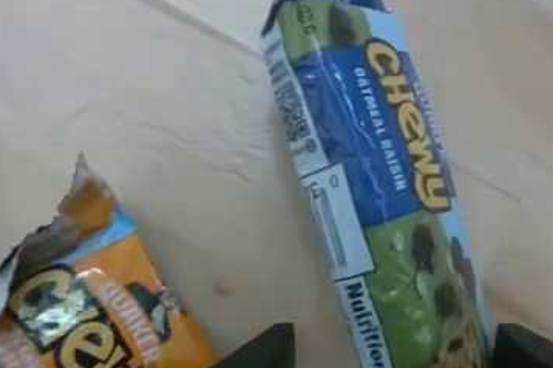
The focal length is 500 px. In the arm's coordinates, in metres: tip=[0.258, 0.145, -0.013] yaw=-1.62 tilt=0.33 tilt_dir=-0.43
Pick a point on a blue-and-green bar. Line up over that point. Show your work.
Blue-and-green bar: at (393, 271)
Spot straight below the gripper: (397, 344)
Gap right in the image ≈ -0.007 m
Gap up in the image ≈ 0.018 m
Image right, in the arm's axes = (cos(yaw), sin(yaw)) = (cos(-1.62), sin(-1.62)) = (-0.049, -0.999)
Image up, in the arm's axes = (-sin(yaw), cos(yaw)) = (0.999, -0.049)
Move = gap right × image right + gap up × image up = -0.007 × (-0.049, -0.999) + 0.018 × (0.999, -0.049) = (0.018, 0.006) m
Goal = tip + move = (0.258, 0.145) + (0.018, 0.006) = (0.276, 0.151) m
Distance to move = √(0.018² + 0.006²) = 0.019 m
Lined up before moving (within 0.02 m)? 0.019 < 0.02, so yes
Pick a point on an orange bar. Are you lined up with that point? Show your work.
Orange bar: at (85, 340)
Spot straight below the gripper: (397, 344)
Gap right in the image ≈ -0.060 m
Gap up in the image ≈ 0.005 m
Image right, in the arm's axes = (cos(yaw), sin(yaw)) = (cos(-1.62), sin(-1.62)) = (-0.049, -0.999)
Image up, in the arm's axes = (-sin(yaw), cos(yaw)) = (0.999, -0.049)
Move = gap right × image right + gap up × image up = -0.060 × (-0.049, -0.999) + 0.005 × (0.999, -0.049) = (0.008, 0.060) m
Goal = tip + move = (0.258, 0.145) + (0.008, 0.060) = (0.266, 0.205) m
Distance to move = √(0.008² + 0.060²) = 0.061 m
Lined up (within 0.02 m)? 0.061 ≥ 0.02, so no
